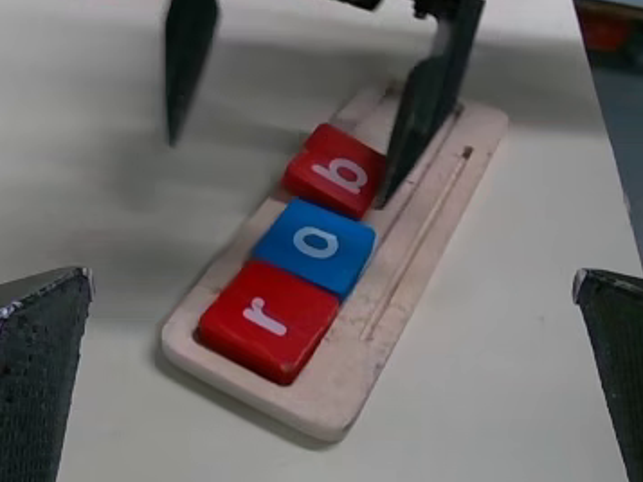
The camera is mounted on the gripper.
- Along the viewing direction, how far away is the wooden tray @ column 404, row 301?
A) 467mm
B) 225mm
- B) 225mm
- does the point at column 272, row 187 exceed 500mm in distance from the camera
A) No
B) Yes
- A) No
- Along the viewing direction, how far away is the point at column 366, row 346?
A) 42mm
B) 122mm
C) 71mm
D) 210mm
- D) 210mm
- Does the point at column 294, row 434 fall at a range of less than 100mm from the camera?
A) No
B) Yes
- A) No
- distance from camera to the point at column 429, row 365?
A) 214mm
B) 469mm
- A) 214mm
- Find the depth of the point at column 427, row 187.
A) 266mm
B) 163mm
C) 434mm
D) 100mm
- A) 266mm
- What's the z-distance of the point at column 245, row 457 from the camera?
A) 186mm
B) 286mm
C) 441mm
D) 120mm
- A) 186mm
